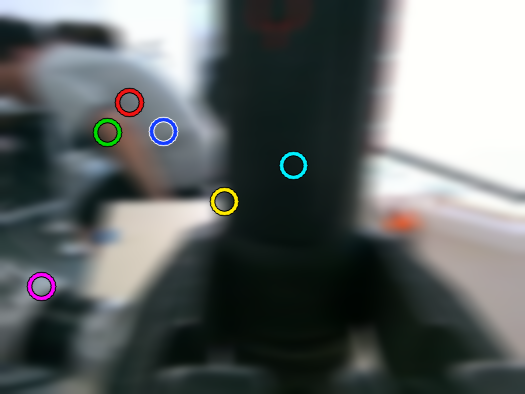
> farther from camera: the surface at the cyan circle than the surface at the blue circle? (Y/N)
N.
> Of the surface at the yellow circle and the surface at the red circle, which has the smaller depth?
The surface at the yellow circle, I think.
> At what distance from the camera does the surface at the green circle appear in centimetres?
89.0 cm.
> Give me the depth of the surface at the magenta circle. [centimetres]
It's roughly 25.1 cm from the lens.
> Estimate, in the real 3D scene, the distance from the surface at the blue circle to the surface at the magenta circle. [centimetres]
They're about 82.9 cm apart.
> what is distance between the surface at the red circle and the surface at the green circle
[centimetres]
13.4 cm or so.
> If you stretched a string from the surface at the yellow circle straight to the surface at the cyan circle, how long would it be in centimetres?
Best guess: 1.8 cm.
